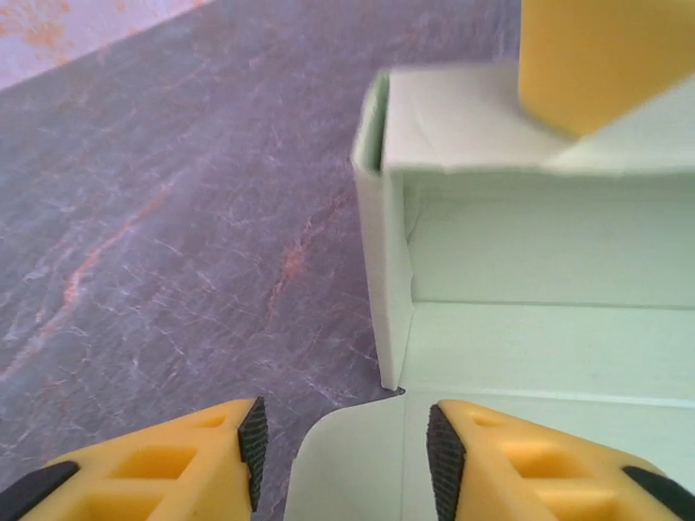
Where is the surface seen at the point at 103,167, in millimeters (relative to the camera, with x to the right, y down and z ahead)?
(-155, -61, 275)

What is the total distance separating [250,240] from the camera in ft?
0.710

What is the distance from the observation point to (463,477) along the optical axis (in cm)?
7.4

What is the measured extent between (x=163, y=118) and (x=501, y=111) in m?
0.272

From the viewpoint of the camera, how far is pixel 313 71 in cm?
31.3

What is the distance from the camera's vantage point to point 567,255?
14.8 centimetres

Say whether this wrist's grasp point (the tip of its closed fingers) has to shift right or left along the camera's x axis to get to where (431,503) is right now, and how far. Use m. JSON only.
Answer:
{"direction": "right", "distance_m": 0.027}

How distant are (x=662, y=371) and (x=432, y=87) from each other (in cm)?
13.1

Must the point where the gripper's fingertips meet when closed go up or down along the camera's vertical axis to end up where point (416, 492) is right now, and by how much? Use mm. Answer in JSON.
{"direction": "down", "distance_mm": 40}

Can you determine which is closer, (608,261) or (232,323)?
(608,261)

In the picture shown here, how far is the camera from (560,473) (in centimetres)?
6.9

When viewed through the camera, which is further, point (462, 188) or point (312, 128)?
point (312, 128)

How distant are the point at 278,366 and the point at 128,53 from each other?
35.2 centimetres

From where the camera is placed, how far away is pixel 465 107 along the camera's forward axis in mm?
95

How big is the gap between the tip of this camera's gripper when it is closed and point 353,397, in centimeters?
6.8

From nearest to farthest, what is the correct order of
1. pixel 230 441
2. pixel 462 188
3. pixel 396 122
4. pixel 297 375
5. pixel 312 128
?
pixel 230 441
pixel 396 122
pixel 462 188
pixel 297 375
pixel 312 128

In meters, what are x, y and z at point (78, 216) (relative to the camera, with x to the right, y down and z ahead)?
(-0.154, -0.026, 0.248)

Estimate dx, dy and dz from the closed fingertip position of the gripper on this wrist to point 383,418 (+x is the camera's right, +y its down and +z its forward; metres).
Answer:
(0.014, 0.022, 0.060)

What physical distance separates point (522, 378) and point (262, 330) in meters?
0.105

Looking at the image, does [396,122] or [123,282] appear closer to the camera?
[396,122]

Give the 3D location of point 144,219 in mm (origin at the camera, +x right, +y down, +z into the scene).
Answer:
(-110, -23, 237)

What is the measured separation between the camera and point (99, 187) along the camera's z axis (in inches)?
10.31

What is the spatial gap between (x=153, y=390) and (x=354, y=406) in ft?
0.271

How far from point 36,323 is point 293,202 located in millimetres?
138

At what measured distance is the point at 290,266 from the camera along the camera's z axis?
7.98 inches

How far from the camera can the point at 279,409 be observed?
16.1 centimetres

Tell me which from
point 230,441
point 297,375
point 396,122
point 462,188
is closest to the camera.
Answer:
point 230,441
